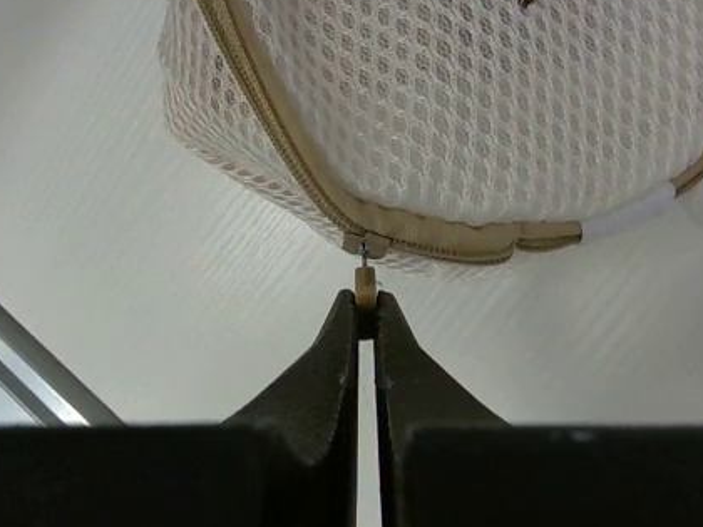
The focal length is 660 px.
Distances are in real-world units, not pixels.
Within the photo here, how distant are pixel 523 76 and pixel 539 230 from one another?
0.110ft

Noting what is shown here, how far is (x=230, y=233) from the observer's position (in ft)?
0.901

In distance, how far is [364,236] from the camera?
0.435 ft

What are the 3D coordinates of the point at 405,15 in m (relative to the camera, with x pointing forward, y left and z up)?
(0.130, -0.011, 0.050)

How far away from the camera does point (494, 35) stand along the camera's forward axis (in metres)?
0.133

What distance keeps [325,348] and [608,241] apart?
0.158m

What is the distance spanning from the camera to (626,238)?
23.1cm

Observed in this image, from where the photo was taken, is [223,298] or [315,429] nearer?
[315,429]

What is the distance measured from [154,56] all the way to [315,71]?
0.171m

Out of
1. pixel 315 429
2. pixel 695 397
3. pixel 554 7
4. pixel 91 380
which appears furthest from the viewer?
pixel 91 380

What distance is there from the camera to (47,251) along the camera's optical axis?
11.87 inches

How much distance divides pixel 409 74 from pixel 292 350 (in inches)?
6.50

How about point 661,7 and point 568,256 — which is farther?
point 568,256

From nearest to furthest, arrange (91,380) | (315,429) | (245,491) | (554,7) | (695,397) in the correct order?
(245,491), (315,429), (554,7), (695,397), (91,380)

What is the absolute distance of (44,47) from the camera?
288 mm

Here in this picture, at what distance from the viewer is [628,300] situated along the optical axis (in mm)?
235

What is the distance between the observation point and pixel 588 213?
14.3 cm

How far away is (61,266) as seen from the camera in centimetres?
30.0

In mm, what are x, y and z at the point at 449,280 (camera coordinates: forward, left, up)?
(250, -38, -6)

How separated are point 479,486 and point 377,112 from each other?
0.107 meters

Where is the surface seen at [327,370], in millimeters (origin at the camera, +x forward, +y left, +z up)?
(100, 4, -16)

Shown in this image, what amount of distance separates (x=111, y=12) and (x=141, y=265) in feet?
0.360

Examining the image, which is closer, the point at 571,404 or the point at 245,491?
the point at 245,491
